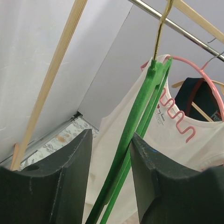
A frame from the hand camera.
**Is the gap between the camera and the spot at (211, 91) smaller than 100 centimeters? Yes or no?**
yes

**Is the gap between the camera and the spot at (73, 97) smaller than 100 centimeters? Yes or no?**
yes

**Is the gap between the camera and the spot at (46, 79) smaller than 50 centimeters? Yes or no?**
yes

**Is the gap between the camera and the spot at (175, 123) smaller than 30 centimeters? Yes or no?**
no

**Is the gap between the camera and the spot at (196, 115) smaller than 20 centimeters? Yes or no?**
no

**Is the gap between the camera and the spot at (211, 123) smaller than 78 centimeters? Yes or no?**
yes

